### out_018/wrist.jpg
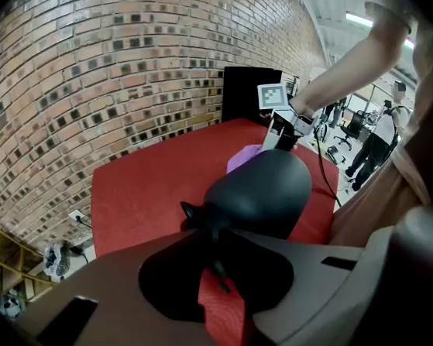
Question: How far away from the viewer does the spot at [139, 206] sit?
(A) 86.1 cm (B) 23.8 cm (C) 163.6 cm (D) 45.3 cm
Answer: (B)

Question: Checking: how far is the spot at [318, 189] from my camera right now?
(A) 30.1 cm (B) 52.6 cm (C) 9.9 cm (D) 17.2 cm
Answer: (A)

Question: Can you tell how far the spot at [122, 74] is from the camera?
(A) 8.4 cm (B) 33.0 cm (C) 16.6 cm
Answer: (B)

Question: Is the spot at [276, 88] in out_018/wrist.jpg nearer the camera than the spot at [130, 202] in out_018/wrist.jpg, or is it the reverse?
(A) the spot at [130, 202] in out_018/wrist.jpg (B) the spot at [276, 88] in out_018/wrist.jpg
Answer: (B)

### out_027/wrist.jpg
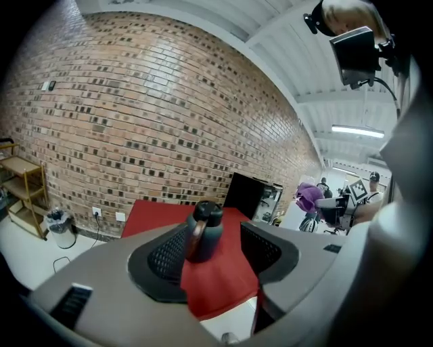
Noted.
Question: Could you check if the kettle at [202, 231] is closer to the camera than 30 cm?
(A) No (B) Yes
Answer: (B)

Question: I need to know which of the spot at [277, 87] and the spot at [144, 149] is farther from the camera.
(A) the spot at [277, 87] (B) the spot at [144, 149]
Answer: (A)

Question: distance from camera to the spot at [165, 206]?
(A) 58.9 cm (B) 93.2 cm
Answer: (A)

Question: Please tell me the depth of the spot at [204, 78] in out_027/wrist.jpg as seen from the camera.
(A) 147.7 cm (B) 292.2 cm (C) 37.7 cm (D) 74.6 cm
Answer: (D)

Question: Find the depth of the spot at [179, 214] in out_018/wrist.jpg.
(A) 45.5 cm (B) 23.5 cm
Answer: (B)

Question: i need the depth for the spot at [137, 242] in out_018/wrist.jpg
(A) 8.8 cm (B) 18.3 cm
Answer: (B)

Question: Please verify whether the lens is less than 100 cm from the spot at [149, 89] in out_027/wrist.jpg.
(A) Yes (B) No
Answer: (A)

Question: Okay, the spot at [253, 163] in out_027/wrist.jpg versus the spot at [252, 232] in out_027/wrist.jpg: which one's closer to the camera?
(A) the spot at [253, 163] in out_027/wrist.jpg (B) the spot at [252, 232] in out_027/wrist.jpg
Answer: (B)

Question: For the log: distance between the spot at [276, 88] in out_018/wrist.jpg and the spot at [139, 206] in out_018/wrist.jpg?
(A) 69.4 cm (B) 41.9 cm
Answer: (B)

